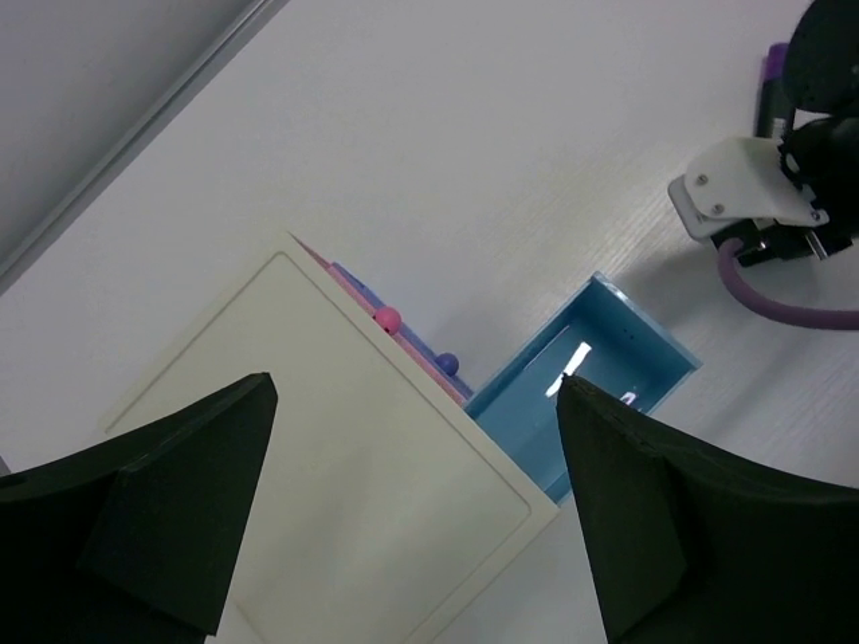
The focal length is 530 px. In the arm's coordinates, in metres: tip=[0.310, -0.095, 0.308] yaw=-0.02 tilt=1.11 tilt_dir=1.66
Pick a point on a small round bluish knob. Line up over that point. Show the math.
Small round bluish knob: at (448, 362)
Going straight down, the gripper lands at: (493, 420)
Gap right in the image ≈ -0.038 m
Gap up in the image ≈ 0.046 m
Image right, in the arm's axes = (cos(yaw), sin(yaw)) = (cos(-0.02), sin(-0.02)) = (1.000, -0.020)
Image up, in the arm's axes = (-sin(yaw), cos(yaw)) = (0.020, 1.000)
Move = gap right · image right + gap up · image up = -0.038 · (1.000, -0.020) + 0.046 · (0.020, 1.000) = (-0.037, 0.047) m
New position = tip + move = (0.310, -0.095) + (-0.037, 0.047) = (0.273, -0.048) m
Distance to move = √((-0.037)² + 0.047²) = 0.060 m
Lined up already (within 0.02 m)? 0.060 ≥ 0.02, so no
